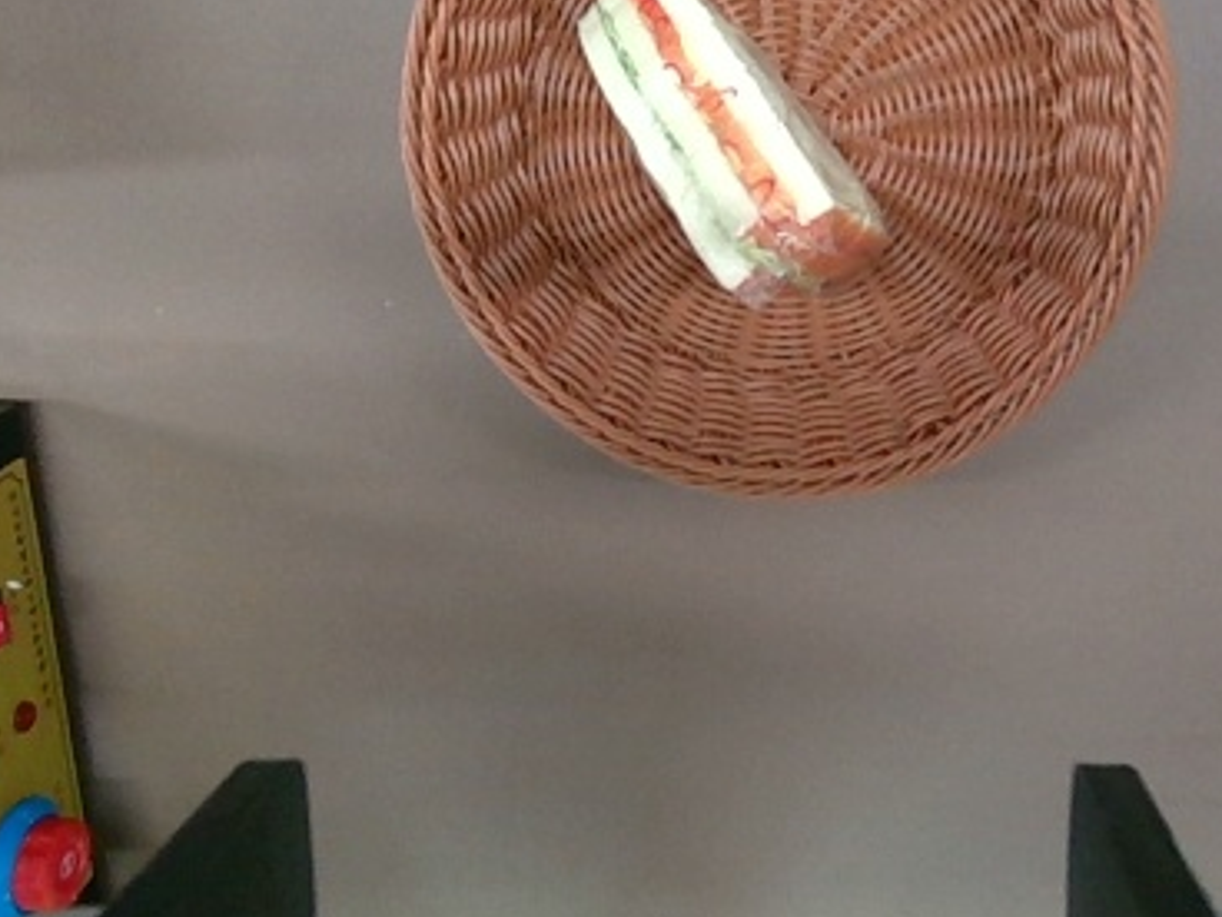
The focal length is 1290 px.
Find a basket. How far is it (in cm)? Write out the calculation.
Position in the image: (1021, 320)
Opposite edges: (403, 106), (1170, 106)
Size in the image = 1170 − 403 = 767 px
Actual size ≈ 28.9 cm
Depth = focal length × actual size / size in the image = 1290 × 28.9 / 767 = 48.6 cm
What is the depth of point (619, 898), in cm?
66.6
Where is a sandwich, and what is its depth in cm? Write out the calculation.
Position in the image: (725, 131)
Opposite edges: (651, 179), (779, 79)
Size in the image = √((779 − 651)² + (179 − 79)²) = 162 px
Actual size ≈ 5.8 cm
Depth = focal length × actual size / size in the image = 1290 × 5.8 / 162 = 46.2 cm
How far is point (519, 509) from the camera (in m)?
0.600
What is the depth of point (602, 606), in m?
0.615
